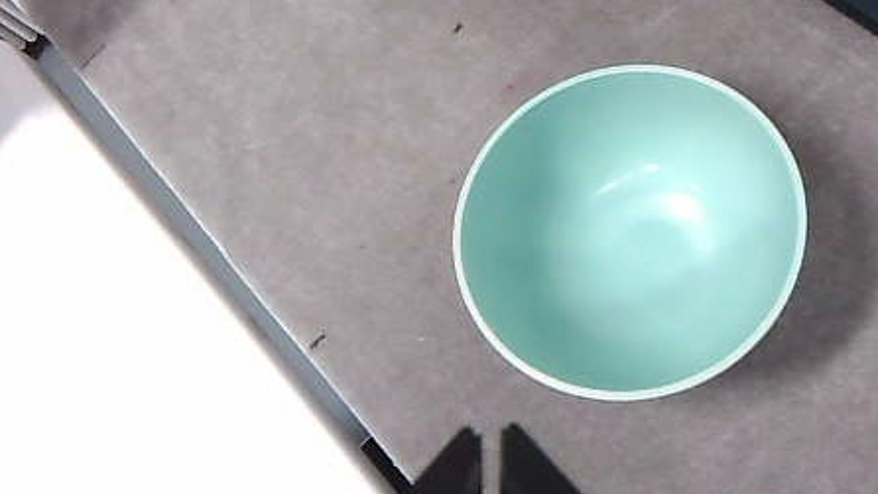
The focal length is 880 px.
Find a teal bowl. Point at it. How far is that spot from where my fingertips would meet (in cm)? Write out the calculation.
Where the fingertips would meet: at (493, 456), depth ≈ 12.3 cm
Teal bowl: at (630, 225), depth ≈ 35.7 cm
Ahead = object depth - fingertip depth = 35.7 - 12.3 = 23.4 cm
Right of the fingertips ≈ 5.7 cm
Down from the fingertips ≈ -3.7 cm
Total distance = sqrt(ahead^2 + right^2 + down^2) = sqrt(23.4^2 + 5.7^2 + (-3.7)^2) = 24.4 cm
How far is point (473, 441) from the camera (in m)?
0.116
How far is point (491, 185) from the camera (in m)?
0.345
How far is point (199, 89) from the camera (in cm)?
45.2
